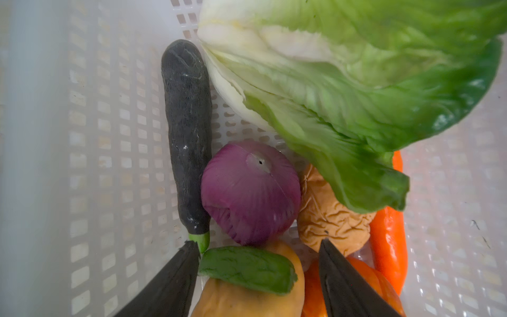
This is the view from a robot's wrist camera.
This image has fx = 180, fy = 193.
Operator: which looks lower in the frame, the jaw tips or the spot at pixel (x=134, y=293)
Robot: The spot at pixel (x=134, y=293)
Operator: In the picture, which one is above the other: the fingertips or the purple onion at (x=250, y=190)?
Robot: The purple onion at (x=250, y=190)
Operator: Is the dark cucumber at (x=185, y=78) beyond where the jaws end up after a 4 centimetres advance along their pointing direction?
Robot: Yes
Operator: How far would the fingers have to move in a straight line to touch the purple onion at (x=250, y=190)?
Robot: Approx. 3.3 centimetres
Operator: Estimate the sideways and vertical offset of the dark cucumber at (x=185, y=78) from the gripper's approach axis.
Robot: Left: 5.4 centimetres, up: 7.3 centimetres
